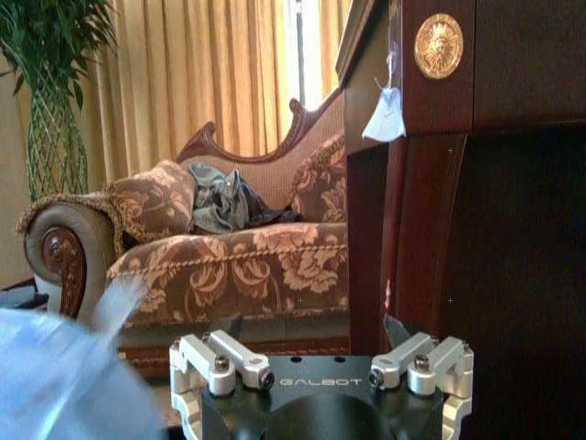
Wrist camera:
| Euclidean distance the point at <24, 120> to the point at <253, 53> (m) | 1.88 |
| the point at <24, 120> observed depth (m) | 2.36 |
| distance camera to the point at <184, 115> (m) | 2.55 |
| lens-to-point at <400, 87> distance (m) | 0.29 |
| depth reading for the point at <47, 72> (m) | 1.76 |
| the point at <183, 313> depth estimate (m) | 1.04 |
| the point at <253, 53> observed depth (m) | 2.45 |
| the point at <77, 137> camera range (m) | 1.90 |
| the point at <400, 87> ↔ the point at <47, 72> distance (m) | 2.24 |
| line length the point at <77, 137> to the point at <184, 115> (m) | 0.84 |
